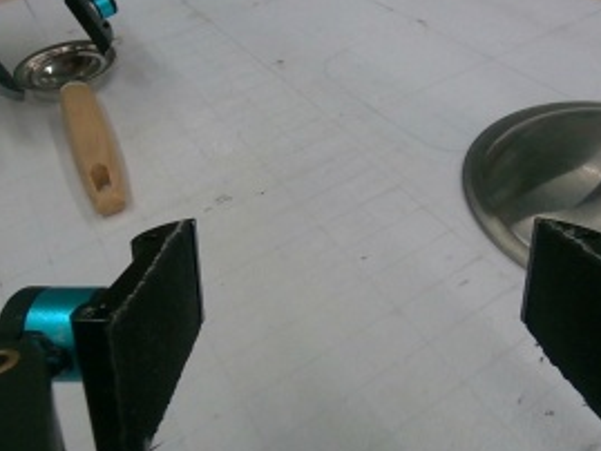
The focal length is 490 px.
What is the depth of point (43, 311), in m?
0.07
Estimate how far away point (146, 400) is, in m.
0.08
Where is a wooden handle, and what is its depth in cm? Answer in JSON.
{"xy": [90, 137], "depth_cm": 27.5}
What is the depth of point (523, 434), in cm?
16.0
